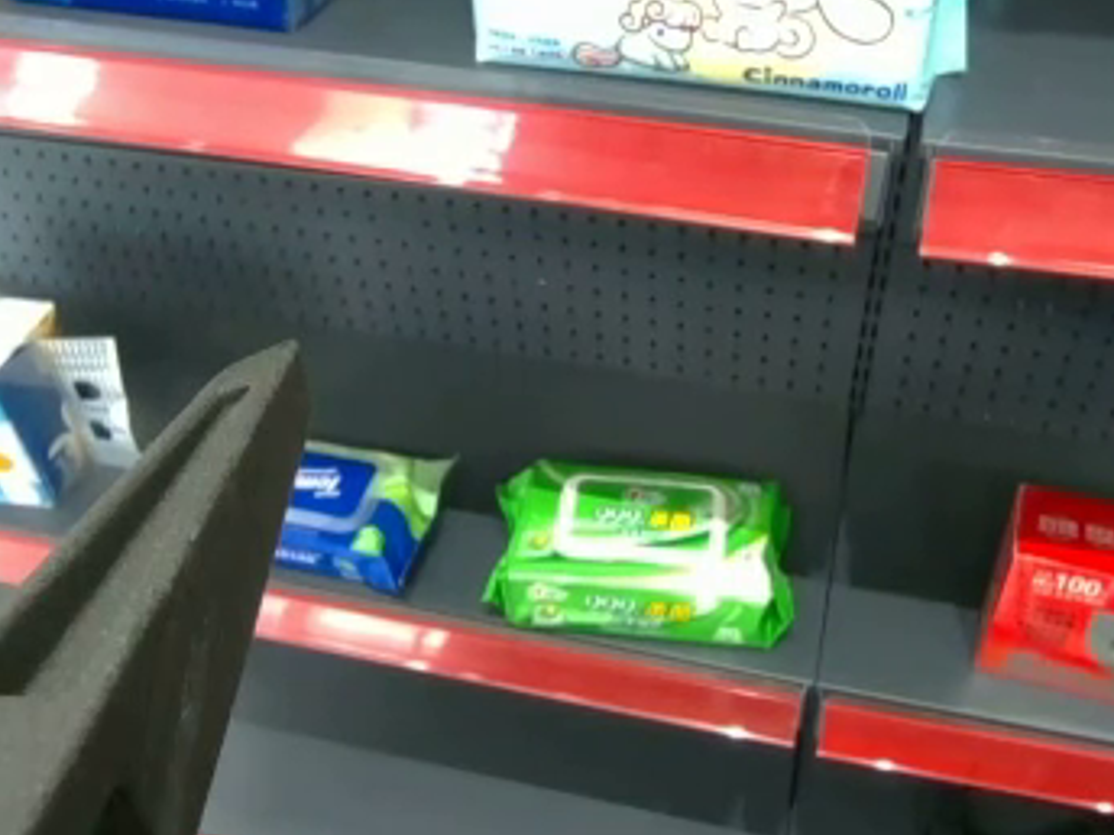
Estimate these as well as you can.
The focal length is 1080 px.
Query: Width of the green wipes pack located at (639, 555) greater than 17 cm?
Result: no
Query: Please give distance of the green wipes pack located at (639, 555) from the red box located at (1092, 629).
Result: 28.9 cm
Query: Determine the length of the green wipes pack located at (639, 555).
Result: 17.8 cm
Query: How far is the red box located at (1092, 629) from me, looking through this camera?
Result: 67.5 cm
